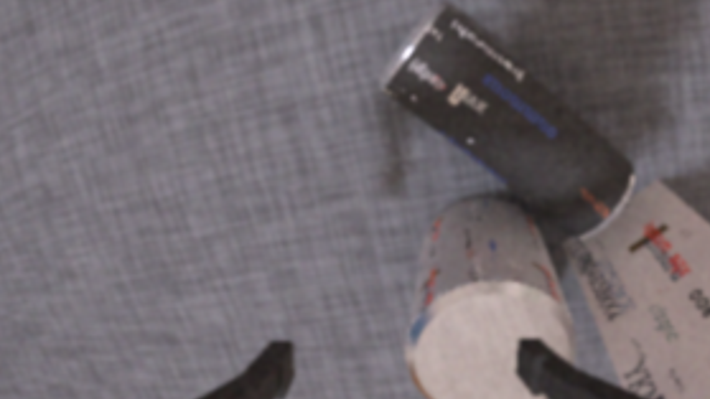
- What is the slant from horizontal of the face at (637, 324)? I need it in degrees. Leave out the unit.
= 90
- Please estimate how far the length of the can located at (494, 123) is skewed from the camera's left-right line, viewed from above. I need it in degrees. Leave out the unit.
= 35
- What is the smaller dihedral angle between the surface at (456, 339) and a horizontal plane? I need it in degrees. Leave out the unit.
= 0
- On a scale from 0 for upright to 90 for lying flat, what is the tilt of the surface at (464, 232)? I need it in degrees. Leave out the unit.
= 0
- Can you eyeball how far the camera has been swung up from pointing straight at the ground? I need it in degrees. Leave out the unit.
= 22
